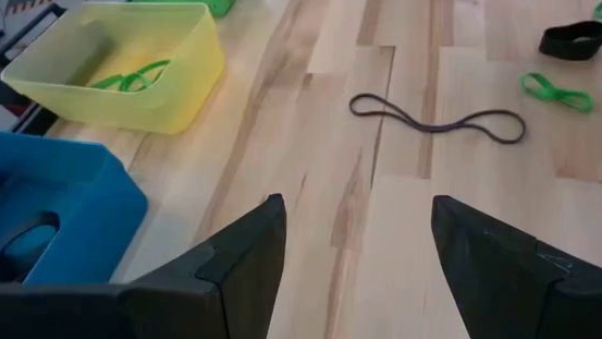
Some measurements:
* **in-plane offset from the gripper axis to the yellow basket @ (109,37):** 277 millimeters to the left, 37 millimeters up
* **gripper tip distance to the blue bin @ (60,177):** 335 millimeters
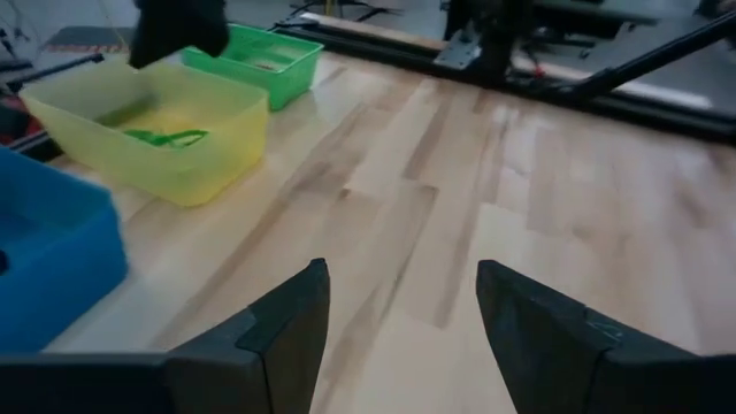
* **in-plane offset from the gripper axis to the yellow basket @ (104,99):** 292 millimeters to the left, 33 millimeters up
* **gripper tip distance to the blue bin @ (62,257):** 214 millimeters
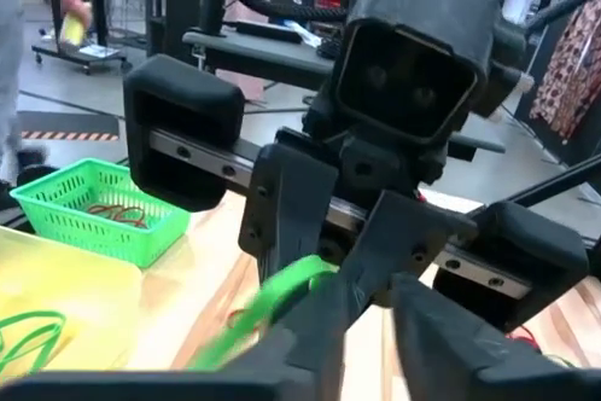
* **gripper tip distance to the yellow basket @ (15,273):** 371 millimeters
